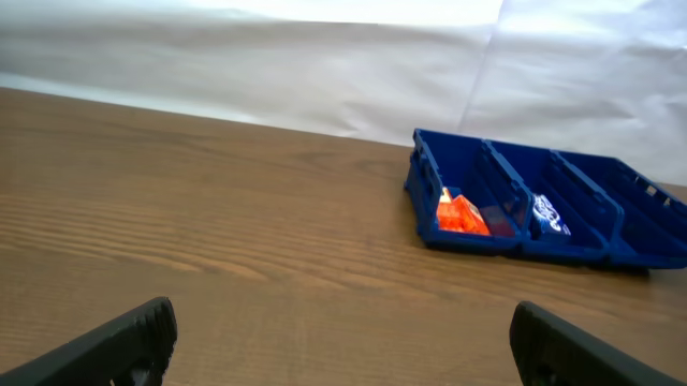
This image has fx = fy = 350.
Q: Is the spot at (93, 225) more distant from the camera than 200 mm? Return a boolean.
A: True
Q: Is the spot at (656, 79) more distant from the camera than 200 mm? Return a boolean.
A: True
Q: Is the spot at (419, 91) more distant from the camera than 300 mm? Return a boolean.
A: True
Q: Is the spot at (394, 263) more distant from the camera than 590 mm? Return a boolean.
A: False
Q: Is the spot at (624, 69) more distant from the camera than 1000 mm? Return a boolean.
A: False
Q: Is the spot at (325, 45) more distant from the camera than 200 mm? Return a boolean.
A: True
